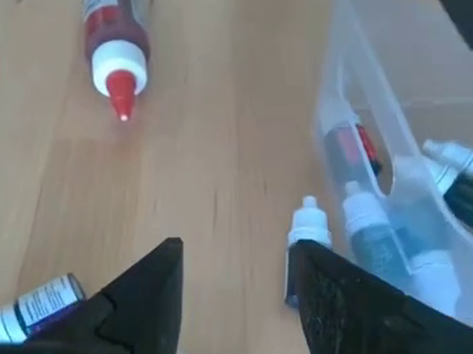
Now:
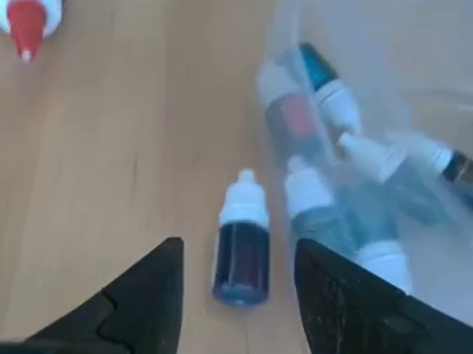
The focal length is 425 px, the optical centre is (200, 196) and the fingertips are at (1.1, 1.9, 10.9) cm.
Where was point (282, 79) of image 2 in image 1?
[337, 108]
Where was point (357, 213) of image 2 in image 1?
[407, 227]
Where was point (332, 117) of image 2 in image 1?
[383, 139]
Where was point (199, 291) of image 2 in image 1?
[273, 302]
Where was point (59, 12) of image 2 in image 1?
[145, 78]
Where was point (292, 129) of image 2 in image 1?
[346, 155]
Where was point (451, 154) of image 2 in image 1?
out of view
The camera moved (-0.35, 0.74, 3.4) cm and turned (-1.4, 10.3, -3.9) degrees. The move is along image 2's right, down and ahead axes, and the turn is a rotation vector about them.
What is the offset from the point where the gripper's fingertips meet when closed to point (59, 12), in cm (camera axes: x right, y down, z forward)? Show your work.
In image 1: (145, 78)
Lens distortion: small
With the camera's turn undone = (145, 78) rotated by (1.4, -10.3, 3.9) degrees = (73, 56)
Shift in y = 56 - 12 = 44 px
Pixels from centre = 56 - 196 = -140 px
Depth = (focal length * move down - pixels from centre * move ahead) / shift = (425 * 0.74 - (-140) * 3.4) / 44 = (314.5 - (-476)) / 44 = 790.5 / 44 = 18.0 cm
Right of the camera = (x - centre x) * depth / focal length = (59 - 200) * 18.0 / 425 = -6.0 cm
Down from the camera = (y - centre y) * depth / focal length = (12 - 196) * 18.0 / 425 = -7.8 cm
Offset = (right, down, depth) - fingertips = (-6.0, -7.8, 18.0) - (1.1, 1.9, 10.9) = (-7.1, -9.7, 7.1) cm
Would the fingertips close on that exact spot? no
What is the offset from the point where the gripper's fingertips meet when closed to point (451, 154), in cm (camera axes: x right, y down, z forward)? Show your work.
In image 1: out of view, so can't triangulate
Estimated depth ~ 17.4 cm
Right of the camera = (x - centre x) * depth / focal length = (451 - 200) * 17.4 / 425 = 10.3 cm
Down from the camera = (y - centre y) * depth / focal length = (154 - 196) * 17.4 / 425 = -1.7 cm
Offset = (right, down, depth) - fingertips = (10.3, -1.7, 17.4) - (1.1, 1.9, 10.9) = (9.2, -3.6, 6.5) cm
Would the fingertips close on that exact spot? no
